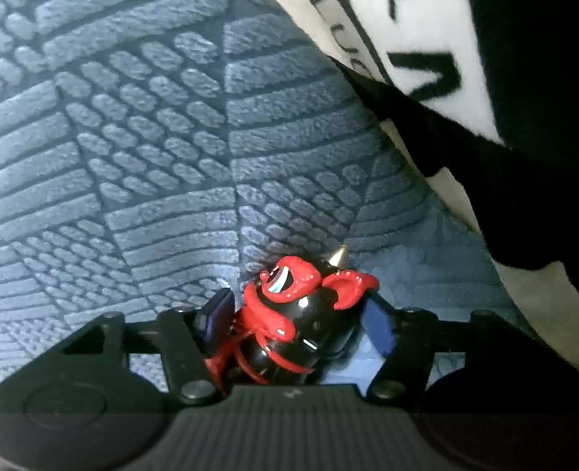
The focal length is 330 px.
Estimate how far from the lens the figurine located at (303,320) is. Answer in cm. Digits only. 12.2
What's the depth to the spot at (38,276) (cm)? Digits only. 13.7
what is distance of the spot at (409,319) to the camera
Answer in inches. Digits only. 3.6
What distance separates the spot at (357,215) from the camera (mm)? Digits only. 154
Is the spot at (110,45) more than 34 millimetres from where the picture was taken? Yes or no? Yes.
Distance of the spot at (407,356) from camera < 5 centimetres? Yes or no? No.
